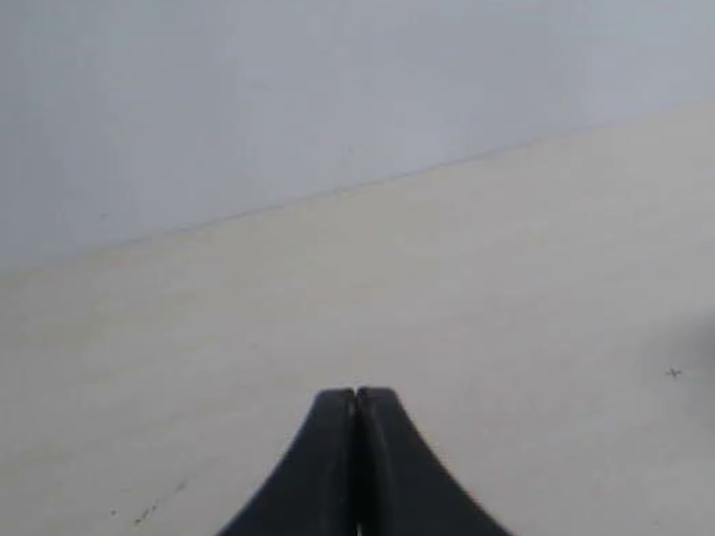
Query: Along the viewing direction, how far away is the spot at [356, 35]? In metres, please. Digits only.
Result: 0.648
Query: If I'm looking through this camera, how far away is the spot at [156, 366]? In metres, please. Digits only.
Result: 0.479
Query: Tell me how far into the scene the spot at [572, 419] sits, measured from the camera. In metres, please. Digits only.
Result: 0.386
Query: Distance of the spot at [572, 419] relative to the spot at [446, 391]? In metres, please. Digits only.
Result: 0.075
